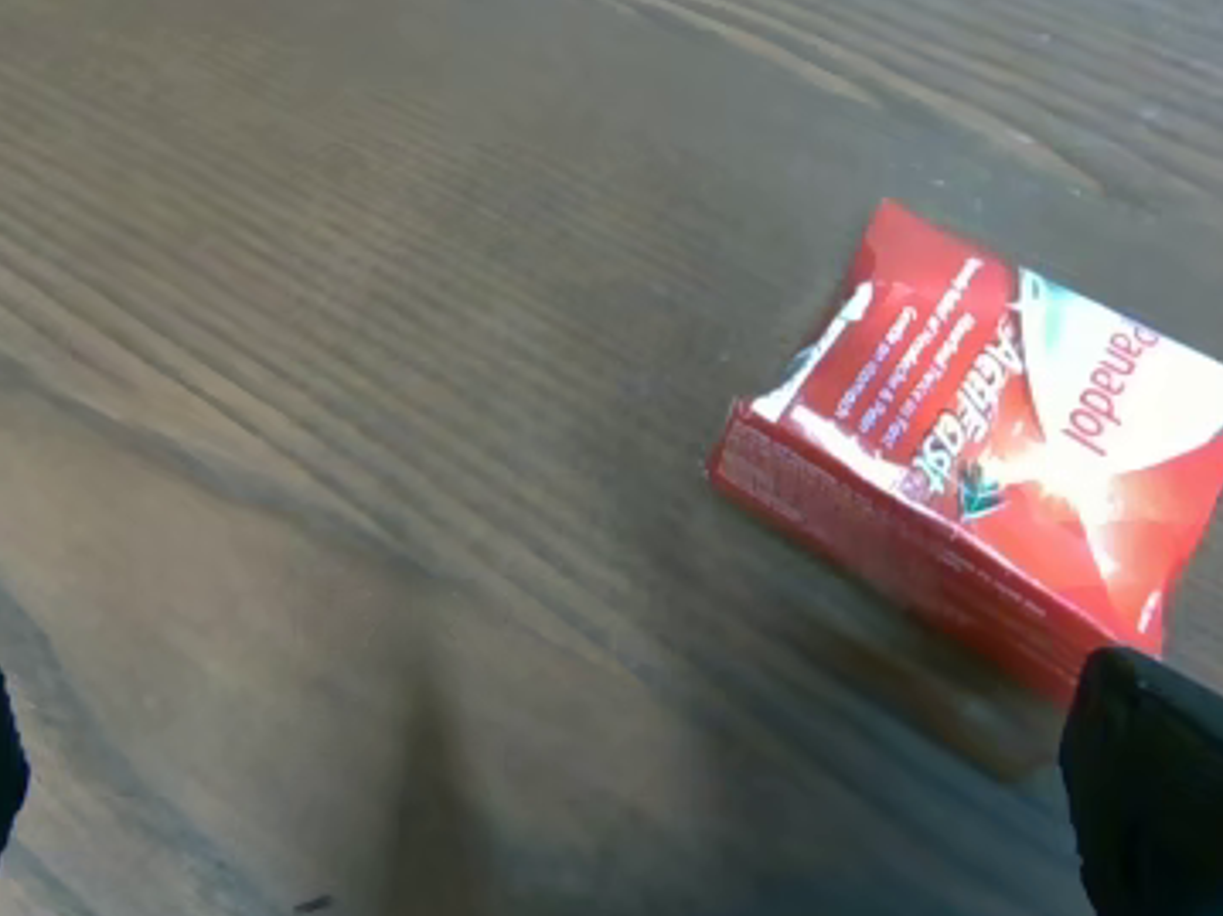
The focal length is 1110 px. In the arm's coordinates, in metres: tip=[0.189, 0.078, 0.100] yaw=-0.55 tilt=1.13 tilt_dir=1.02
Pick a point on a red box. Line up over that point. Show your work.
Red box: pixel (989, 451)
Going straight down, the gripper lands: below the picture
Gap right in the picture: about 0.089 m
Gap up in the picture: about 0.075 m
Picture right, in the arm's axes = (cos(yaw), sin(yaw)) = (cos(-0.55), sin(-0.55)) = (0.853, -0.523)
Picture up, in the arm's axes = (-sin(yaw), cos(yaw)) = (0.523, 0.853)
Move = gap right * picture right + gap up * picture up = 0.089 * (0.853, -0.523) + 0.075 * (0.523, 0.853) = (0.115, 0.017) m
Goal = tip + move = (0.189, 0.078) + (0.115, 0.017) = (0.304, 0.095) m
Length of the move = sqrt(0.115^2 + 0.017^2) = 0.116 m
Already lined up (within 0.02 m)? 0.116 >= 0.02, so no
